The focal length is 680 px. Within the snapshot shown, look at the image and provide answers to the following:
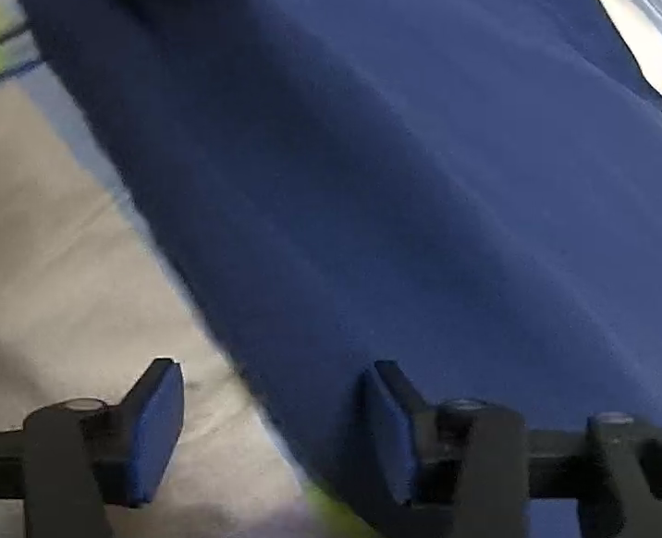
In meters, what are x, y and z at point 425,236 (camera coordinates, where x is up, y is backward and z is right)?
(0.009, -0.199, 0.027)

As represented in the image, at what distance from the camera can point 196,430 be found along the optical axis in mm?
181

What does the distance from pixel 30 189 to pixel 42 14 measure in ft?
0.189

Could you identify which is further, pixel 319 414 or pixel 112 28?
pixel 112 28

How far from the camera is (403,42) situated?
289 millimetres

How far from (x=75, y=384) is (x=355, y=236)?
8.7cm

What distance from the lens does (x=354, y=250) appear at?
0.631 feet

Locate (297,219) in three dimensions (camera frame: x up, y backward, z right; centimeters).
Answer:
(1.3, -19.0, -0.9)

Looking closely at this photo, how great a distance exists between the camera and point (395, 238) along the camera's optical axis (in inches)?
7.72

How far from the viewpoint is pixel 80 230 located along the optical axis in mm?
186

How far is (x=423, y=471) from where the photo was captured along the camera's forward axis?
9.5cm

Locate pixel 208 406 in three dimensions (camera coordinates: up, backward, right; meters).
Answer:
(-0.037, -0.182, -0.032)

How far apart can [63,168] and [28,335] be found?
4.9cm

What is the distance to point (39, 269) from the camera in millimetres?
183

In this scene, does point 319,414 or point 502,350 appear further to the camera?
point 502,350

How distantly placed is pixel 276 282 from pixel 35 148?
81 millimetres

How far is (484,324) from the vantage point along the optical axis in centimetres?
19.5

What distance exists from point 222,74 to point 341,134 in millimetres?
38

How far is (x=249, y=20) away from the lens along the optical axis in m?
0.191

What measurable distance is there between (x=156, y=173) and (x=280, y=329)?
0.057 meters
